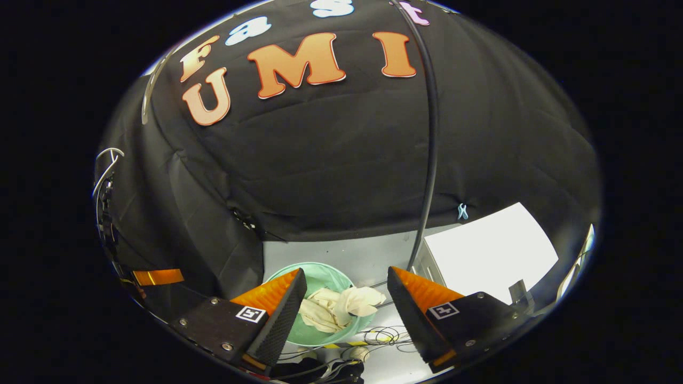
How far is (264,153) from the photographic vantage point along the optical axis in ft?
2.39

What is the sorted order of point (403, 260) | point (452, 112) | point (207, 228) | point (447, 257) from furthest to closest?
point (403, 260) → point (207, 228) → point (452, 112) → point (447, 257)

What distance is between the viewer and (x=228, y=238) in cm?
97.3

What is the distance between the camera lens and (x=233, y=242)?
101.5 centimetres

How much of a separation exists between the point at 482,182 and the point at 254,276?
1.97 metres

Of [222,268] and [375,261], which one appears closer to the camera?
[222,268]

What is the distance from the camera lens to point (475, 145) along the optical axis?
74.7cm

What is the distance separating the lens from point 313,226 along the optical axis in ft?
3.67

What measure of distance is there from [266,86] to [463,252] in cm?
98.7

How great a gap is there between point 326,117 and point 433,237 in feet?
2.13

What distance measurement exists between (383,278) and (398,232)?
404 mm

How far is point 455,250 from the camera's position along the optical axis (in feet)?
1.41

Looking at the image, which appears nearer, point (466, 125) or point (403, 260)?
point (466, 125)

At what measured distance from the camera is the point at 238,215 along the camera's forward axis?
0.98 m

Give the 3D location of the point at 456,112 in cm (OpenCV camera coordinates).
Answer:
(57.5, -48.4, 62.5)

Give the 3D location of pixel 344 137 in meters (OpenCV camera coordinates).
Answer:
(0.008, -0.287, 0.700)

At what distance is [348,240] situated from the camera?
1.34 meters

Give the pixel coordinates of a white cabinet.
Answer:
(488,253)

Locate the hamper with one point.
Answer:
(315,336)
